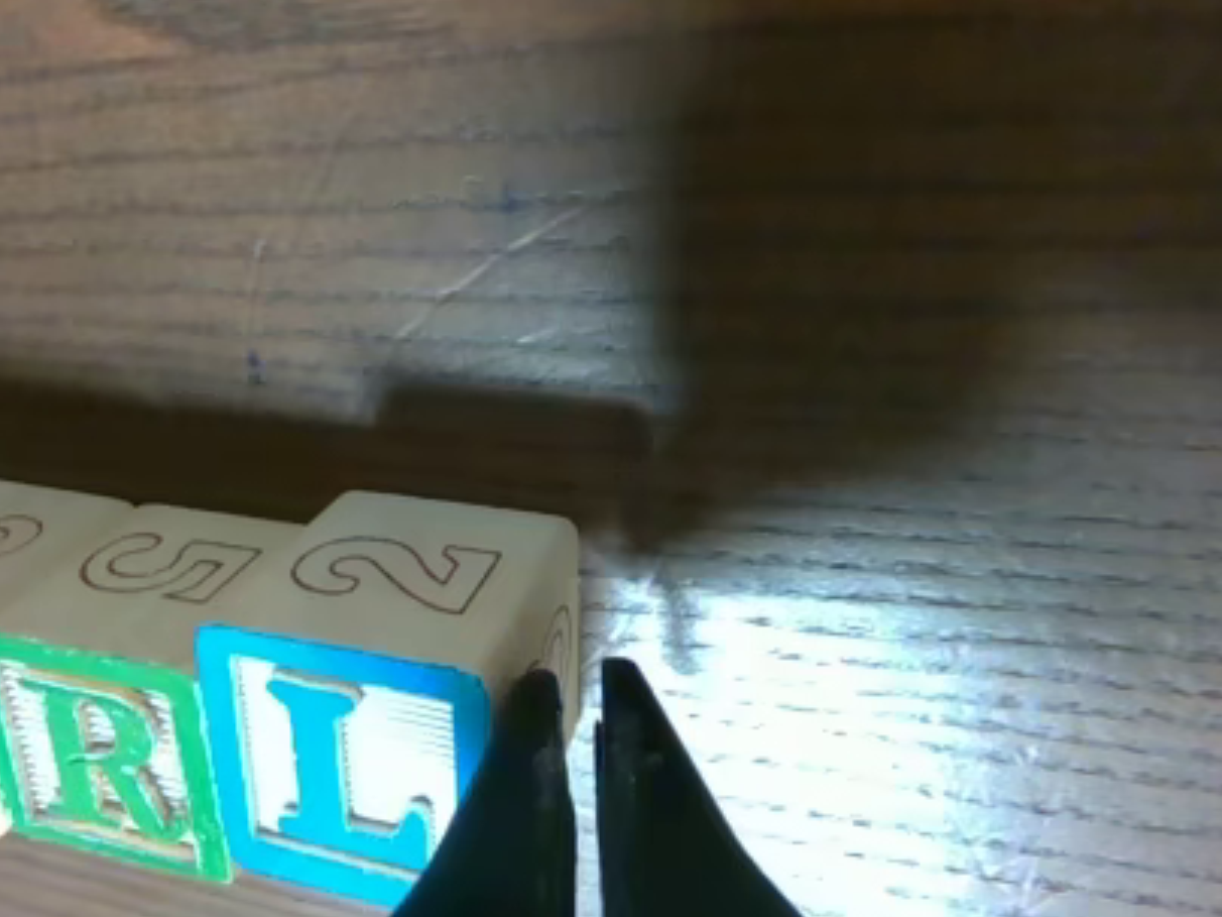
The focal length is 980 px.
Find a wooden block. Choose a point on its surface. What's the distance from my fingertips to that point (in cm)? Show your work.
Where the fingertips would meet: at (545, 752), depth ≈ 9.5 cm
Wooden block: at (83, 655), depth ≈ 9.7 cm
Ahead = object depth - fingertip depth = 9.7 - 9.5 = 0.2 cm
Right of the fingertips ≈ -4.6 cm
Down from the fingertips ≈ -0.9 cm
Straight-line distance = √(ahead² + right² + down²) = √(0.2² + (-4.6)² + (-0.9)²) = 4.7 cm
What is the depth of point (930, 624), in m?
0.102
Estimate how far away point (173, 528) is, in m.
0.117
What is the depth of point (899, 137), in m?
0.088
